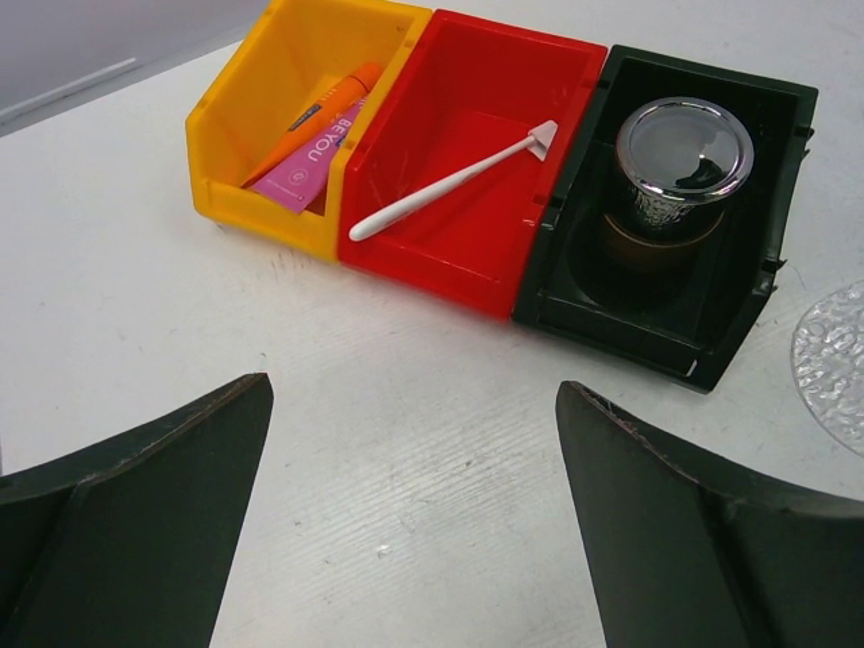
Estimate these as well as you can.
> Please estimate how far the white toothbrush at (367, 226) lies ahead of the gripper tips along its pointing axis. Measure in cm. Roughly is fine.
Something like 18 centimetres.
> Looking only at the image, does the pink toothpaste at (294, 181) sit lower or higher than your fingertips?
In the image, the pink toothpaste at (294, 181) appears higher than the fingertips.
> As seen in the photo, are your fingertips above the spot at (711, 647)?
Yes.
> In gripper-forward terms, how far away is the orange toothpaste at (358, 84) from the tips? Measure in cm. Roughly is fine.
31 centimetres.
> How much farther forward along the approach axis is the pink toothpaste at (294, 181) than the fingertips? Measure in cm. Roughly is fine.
The pink toothpaste at (294, 181) is 22 centimetres ahead.
